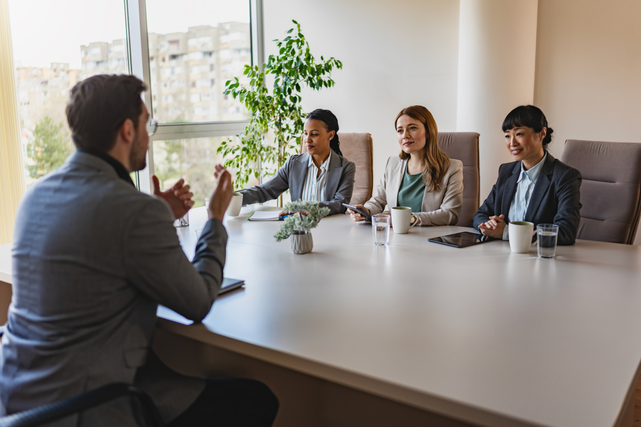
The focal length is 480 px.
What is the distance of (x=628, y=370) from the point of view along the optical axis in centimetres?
89

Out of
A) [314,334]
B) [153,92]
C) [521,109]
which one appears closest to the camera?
[314,334]

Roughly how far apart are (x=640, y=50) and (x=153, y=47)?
351cm

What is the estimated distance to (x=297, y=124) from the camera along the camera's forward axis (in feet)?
14.0

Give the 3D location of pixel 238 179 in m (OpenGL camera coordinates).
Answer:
(-0.73, 0.31, -4.23)

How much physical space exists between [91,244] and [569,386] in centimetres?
92

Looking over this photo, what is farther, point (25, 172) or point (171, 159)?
point (171, 159)

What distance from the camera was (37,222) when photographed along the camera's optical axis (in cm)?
96

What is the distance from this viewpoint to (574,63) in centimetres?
344

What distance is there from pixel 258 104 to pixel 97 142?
3.12 meters

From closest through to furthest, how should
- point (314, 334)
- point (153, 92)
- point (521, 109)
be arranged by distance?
point (314, 334), point (521, 109), point (153, 92)

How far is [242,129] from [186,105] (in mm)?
673

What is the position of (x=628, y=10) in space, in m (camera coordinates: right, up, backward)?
(2.06, 1.36, -3.20)

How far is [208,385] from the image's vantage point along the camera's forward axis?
113 centimetres

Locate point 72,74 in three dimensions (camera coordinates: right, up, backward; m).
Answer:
(-1.69, 0.95, -3.26)

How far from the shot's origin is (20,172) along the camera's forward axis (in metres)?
3.00

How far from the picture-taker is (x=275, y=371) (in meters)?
1.27

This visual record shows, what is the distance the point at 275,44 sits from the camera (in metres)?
4.75

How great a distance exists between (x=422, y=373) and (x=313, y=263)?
755mm

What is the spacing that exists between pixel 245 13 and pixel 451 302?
428cm

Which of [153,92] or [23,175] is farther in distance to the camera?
[153,92]

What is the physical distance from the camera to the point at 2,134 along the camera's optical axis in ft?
9.46

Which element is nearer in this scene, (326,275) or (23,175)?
(326,275)
